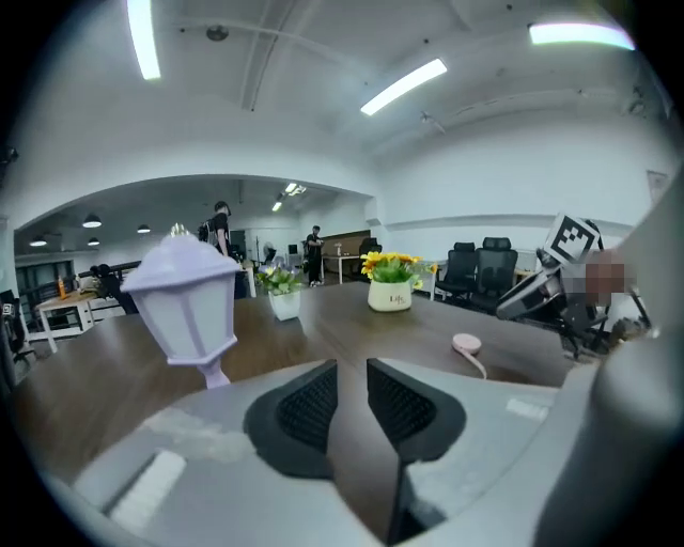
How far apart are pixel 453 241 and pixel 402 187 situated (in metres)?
1.460

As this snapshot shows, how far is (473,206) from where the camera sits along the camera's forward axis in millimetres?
1958

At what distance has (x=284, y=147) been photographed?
2.167 m

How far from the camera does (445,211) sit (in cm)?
233.9

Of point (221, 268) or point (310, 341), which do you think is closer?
point (221, 268)

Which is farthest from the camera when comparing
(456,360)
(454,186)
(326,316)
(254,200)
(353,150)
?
(254,200)

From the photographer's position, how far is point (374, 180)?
3212 millimetres

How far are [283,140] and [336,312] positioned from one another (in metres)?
3.117

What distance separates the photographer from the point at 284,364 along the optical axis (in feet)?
0.745

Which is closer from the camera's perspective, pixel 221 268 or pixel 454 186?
pixel 221 268

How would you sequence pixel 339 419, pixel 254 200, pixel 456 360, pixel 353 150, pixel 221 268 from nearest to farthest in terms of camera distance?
pixel 221 268, pixel 339 419, pixel 456 360, pixel 353 150, pixel 254 200

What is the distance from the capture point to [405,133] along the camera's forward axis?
2.177 m

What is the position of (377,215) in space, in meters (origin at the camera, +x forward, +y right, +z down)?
(3.355, 0.701, -1.367)

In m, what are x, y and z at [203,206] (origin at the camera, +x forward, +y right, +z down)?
(3.908, -4.541, -2.271)

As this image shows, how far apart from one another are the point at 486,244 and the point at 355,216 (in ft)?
10.653

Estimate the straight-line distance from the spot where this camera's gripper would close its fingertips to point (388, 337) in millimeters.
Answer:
219

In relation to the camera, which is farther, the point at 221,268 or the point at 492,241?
the point at 492,241

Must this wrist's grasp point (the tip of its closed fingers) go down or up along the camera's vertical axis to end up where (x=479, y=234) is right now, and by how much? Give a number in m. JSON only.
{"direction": "up", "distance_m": 0.731}

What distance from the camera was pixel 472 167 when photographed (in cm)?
178.5

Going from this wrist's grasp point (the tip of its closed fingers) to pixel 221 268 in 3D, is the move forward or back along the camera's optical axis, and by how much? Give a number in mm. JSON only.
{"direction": "back", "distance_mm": 28}

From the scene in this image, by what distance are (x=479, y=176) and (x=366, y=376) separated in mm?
3010

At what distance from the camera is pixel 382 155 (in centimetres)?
305.3

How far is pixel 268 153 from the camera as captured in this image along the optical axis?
2.057 meters

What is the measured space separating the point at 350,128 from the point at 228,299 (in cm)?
368.6

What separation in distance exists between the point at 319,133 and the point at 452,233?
3.053 meters

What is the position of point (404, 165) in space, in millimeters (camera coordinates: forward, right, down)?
(2704, 1162, -2234)

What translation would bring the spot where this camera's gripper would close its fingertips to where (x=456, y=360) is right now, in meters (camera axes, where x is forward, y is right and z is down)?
(0.099, 0.168, 0.079)
